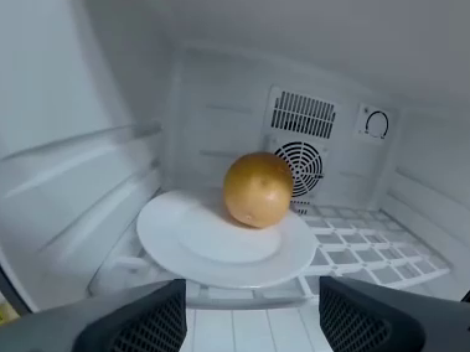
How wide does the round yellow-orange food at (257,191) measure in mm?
Looks like 62 millimetres.
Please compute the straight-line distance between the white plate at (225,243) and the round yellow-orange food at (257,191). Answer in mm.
I get 51 millimetres.
